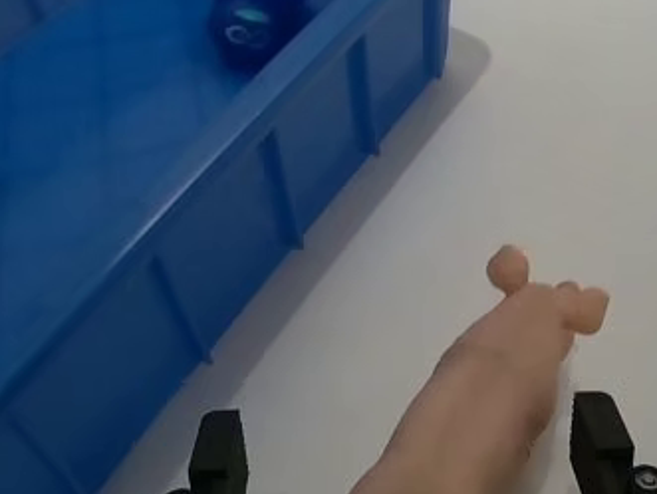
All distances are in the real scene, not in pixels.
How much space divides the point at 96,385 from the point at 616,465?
0.117 m

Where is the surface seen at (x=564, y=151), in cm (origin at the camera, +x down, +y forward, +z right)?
(-3.4, 27.0, 8.3)

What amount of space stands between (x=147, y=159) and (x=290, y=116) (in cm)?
8.9

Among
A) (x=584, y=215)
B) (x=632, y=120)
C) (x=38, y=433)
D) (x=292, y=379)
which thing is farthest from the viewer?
(x=632, y=120)

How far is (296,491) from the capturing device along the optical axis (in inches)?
8.08

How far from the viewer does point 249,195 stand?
0.697 feet

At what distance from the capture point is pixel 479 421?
0.161 m

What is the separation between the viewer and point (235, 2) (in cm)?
29.1

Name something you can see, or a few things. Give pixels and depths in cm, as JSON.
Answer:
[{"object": "pink-tan doll", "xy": [477, 379], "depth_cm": 16.8}]

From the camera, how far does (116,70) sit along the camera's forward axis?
312mm

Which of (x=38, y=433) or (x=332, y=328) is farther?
(x=332, y=328)

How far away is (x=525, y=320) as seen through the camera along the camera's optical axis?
17.8 cm

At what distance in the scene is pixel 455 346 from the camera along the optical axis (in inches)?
7.16

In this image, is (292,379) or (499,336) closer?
(499,336)

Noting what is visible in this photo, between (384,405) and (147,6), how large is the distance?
0.209 m

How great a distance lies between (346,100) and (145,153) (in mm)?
85

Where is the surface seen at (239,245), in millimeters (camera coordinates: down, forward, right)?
(-1, 219, -24)

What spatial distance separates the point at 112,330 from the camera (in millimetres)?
181
